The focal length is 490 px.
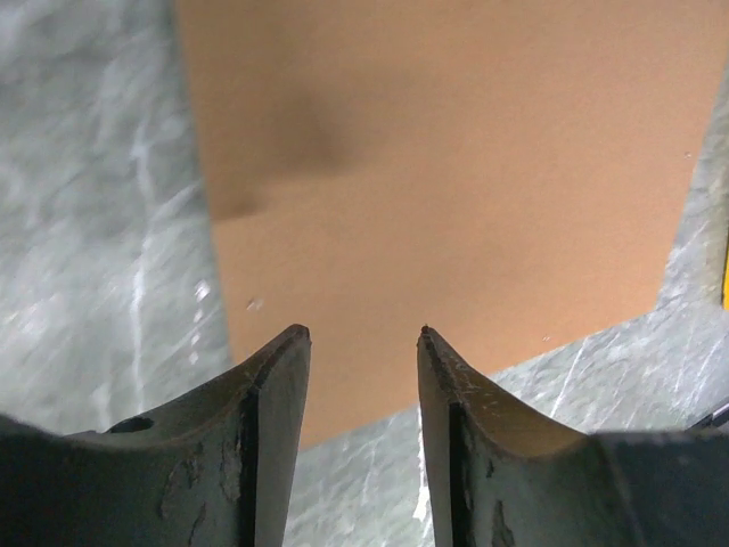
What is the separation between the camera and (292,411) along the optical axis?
0.404 ft

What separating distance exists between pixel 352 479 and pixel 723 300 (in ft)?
1.212

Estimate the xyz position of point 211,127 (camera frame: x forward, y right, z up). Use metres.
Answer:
(0.171, -0.053, 0.050)

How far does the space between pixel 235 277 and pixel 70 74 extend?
87 millimetres

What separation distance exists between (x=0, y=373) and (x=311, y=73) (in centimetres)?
15.1

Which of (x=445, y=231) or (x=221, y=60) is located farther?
(x=445, y=231)

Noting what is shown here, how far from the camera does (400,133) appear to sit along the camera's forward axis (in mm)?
206

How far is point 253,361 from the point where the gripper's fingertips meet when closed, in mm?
45

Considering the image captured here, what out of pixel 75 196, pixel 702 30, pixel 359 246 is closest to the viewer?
pixel 75 196

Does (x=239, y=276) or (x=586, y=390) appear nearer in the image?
(x=239, y=276)

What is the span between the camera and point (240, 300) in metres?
0.204

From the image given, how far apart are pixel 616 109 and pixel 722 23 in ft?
0.287

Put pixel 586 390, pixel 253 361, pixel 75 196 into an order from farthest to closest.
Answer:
pixel 586 390 > pixel 75 196 > pixel 253 361

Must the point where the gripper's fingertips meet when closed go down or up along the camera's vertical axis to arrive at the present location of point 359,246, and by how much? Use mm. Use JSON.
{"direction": "up", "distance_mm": 30}

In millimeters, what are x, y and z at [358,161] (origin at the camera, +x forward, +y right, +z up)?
(202, -2, 46)

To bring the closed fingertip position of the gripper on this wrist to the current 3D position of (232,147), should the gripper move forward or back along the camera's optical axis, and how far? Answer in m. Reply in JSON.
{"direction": "forward", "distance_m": 0.028}

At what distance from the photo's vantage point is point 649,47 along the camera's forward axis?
0.253 m

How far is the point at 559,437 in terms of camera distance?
0.069 meters

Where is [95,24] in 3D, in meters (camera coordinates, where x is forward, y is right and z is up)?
(0.145, -0.078, 0.072)

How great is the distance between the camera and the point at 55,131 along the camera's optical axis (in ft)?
0.496

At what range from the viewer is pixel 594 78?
0.797ft

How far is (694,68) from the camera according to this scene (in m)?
0.275

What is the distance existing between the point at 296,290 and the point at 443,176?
8.4 centimetres

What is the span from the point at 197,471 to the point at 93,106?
0.436 ft

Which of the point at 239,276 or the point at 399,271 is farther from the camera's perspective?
the point at 399,271

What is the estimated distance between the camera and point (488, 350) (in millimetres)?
293

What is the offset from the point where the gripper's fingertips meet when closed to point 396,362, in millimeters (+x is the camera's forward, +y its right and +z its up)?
(112, 18, -29)
